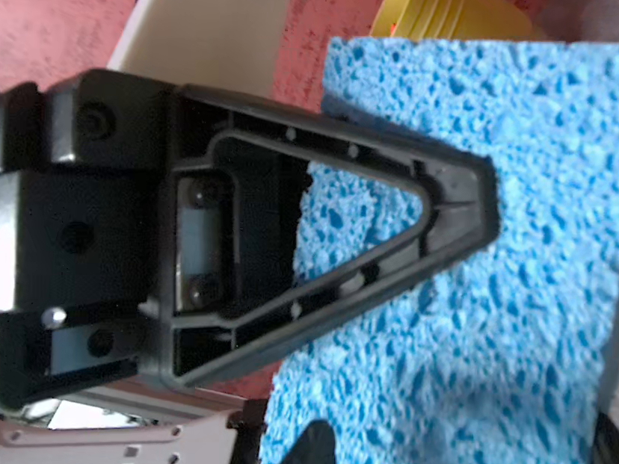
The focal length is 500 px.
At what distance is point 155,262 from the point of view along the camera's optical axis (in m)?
0.132

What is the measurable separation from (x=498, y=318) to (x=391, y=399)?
0.031 metres

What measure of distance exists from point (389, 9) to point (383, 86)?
38.8 cm

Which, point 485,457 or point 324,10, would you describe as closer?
point 485,457

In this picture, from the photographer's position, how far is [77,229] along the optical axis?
0.130m

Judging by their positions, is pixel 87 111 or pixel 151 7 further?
pixel 151 7

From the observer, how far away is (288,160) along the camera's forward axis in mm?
140

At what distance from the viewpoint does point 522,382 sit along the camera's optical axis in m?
0.089

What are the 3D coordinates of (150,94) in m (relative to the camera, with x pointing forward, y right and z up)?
(0.127, -0.035, 0.030)

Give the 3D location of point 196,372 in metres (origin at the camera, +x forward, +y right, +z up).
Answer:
(0.123, -0.022, -0.027)

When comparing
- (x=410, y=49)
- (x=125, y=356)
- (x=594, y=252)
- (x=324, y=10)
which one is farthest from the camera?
(x=324, y=10)

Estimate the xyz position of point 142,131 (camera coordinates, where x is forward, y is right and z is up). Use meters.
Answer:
(0.127, -0.036, 0.022)

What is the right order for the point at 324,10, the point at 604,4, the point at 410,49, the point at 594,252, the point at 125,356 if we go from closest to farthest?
the point at 594,252 → the point at 410,49 → the point at 125,356 → the point at 604,4 → the point at 324,10

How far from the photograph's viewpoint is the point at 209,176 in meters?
0.128

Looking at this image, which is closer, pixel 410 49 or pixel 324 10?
pixel 410 49

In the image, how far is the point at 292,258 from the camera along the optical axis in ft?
0.453

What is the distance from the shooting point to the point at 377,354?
0.375ft

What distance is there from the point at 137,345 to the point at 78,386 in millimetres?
13

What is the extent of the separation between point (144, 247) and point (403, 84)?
0.232 feet

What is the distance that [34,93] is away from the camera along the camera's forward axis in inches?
5.00

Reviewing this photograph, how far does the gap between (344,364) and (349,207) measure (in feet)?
0.109

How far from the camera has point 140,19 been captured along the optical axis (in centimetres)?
14.3

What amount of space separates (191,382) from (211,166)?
0.044m
